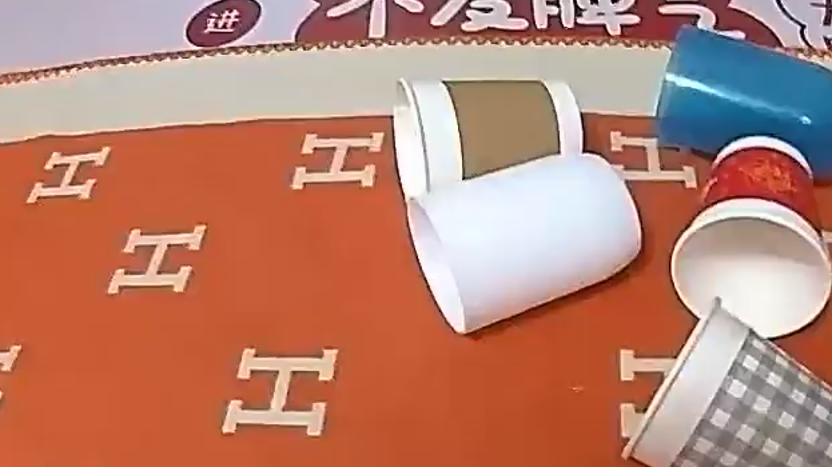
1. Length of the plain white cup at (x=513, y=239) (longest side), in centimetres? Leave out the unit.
10.4
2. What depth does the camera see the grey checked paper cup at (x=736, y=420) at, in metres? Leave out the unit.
0.288
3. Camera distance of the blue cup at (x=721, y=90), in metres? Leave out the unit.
0.406
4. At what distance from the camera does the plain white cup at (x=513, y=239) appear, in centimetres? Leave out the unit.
35.2
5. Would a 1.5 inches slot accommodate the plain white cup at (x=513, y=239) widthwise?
No
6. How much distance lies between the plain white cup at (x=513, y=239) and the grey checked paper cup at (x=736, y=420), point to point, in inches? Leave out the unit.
4.9
